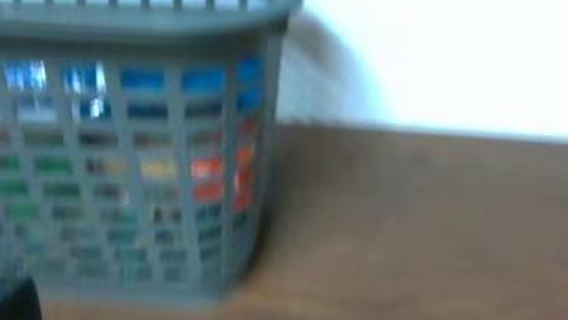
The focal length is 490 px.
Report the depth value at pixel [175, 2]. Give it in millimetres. Around 527 millimetres.
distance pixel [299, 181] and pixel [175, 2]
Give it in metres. Around 0.252 metres.
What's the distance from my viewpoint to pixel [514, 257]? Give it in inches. Around 19.2 inches.
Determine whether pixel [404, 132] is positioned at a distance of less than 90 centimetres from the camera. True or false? True.
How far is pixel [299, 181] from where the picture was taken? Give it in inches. Around 23.7 inches.
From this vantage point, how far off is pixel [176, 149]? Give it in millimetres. Around 321 millimetres.
